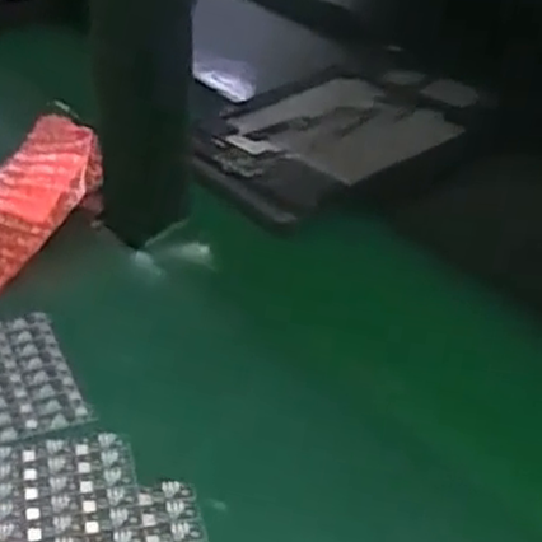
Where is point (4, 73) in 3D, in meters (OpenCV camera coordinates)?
(-0.242, -0.180, 0.844)

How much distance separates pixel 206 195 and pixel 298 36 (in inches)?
14.18

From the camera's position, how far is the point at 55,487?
0.41 m

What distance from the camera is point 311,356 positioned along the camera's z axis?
0.49m

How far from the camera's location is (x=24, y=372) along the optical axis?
1.561 feet

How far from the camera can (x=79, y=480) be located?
41.8 centimetres

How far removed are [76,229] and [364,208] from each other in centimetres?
18.5

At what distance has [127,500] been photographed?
410 mm

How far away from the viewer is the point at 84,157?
573 millimetres

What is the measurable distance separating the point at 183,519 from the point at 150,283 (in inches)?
6.78

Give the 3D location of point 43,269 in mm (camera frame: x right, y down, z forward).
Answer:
(-136, -1, 555)

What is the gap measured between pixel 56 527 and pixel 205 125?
384 mm

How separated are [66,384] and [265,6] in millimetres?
591

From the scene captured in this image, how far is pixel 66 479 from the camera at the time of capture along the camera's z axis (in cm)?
41.8

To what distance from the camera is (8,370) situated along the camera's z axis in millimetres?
476

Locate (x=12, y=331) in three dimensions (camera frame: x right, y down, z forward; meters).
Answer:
(-0.141, 0.033, 0.502)

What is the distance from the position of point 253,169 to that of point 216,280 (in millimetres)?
128

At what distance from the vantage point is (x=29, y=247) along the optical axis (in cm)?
55.0
